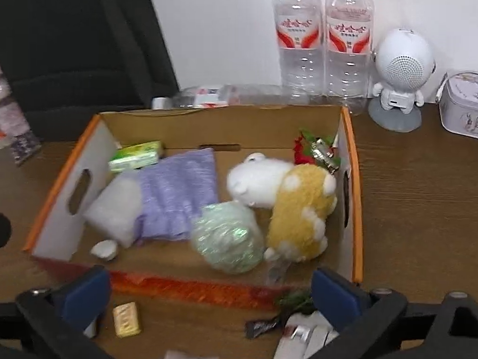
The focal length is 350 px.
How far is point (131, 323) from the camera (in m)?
0.325
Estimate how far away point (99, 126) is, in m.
0.460
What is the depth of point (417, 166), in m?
0.394
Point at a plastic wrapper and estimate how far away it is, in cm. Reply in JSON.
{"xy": [225, 236], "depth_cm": 32.3}
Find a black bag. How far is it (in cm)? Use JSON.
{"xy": [68, 18], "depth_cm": 38.3}
